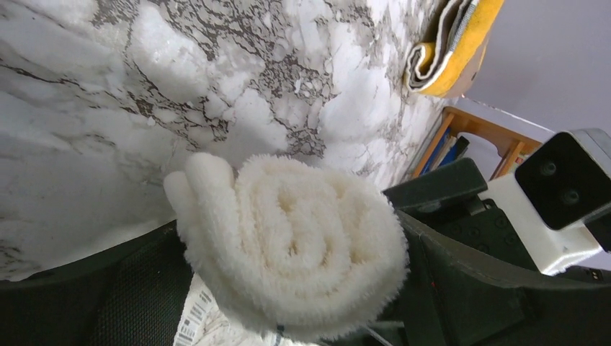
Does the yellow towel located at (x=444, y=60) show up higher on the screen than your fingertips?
yep

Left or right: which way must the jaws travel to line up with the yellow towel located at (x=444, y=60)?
right

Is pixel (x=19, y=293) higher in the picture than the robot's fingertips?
nope

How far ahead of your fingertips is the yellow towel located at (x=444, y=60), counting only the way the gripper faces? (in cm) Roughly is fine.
20 cm

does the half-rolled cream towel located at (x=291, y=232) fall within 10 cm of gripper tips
yep

